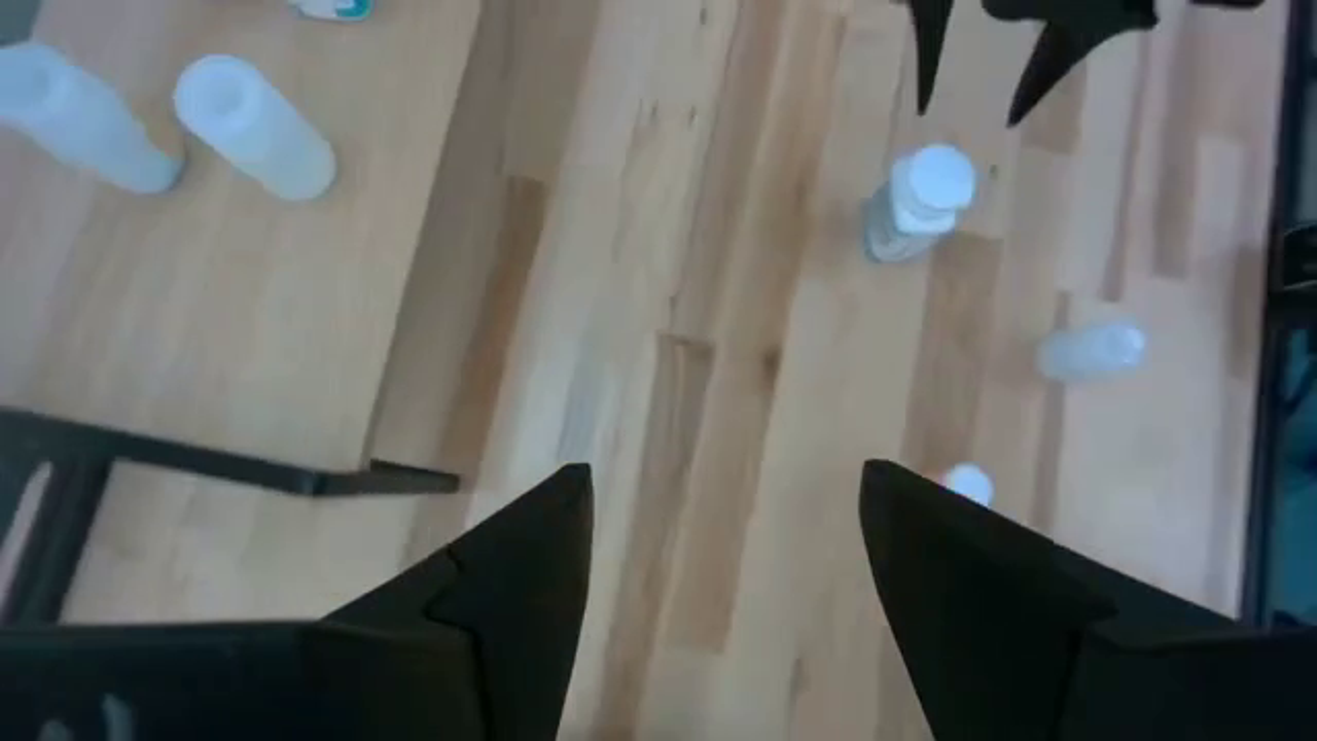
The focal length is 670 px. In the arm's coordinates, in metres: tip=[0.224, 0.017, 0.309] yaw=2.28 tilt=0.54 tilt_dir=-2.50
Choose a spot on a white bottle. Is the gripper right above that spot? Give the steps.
White bottle: pixel (62, 106)
Going straight down, the gripper lands at: (661, 505)
Offset right in the image ~ -0.224 m
Offset up in the image ~ 0.140 m
Image right, in the arm's axes = (cos(yaw), sin(yaw)) = (cos(2.28), sin(2.28)) = (-0.651, 0.759)
Image up, in the arm's axes = (-sin(yaw), cos(yaw)) = (-0.759, -0.651)
Move = offset right * image right + offset up * image up = -0.224 * (-0.651, 0.759) + 0.140 * (-0.759, -0.651) = (0.040, -0.261) m
New position = tip + move = (0.224, 0.017) + (0.040, -0.261) = (0.264, -0.244) m
Distance to move = sqrt(0.040**2 + (-0.261)**2) = 0.264 m
Lined up (within 0.02 m)? 0.264 >= 0.02, so no
